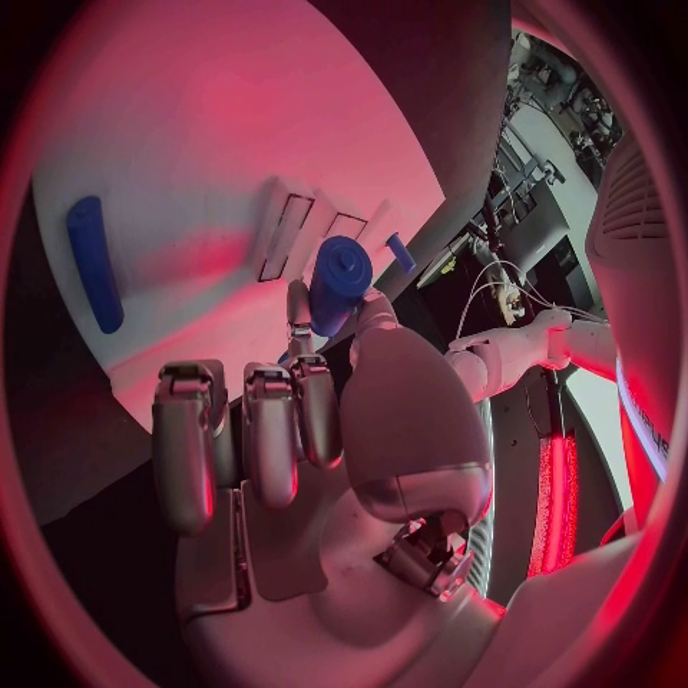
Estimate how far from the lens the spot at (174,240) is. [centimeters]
roughly 6.7 centimeters

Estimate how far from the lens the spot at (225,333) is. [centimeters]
roughly 15.7 centimeters

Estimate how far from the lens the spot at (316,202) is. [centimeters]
roughly 9.8 centimeters

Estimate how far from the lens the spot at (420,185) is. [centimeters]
roughly 17.5 centimeters

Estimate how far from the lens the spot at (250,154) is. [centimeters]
roughly 6.4 centimeters

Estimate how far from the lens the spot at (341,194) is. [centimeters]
roughly 12.2 centimeters

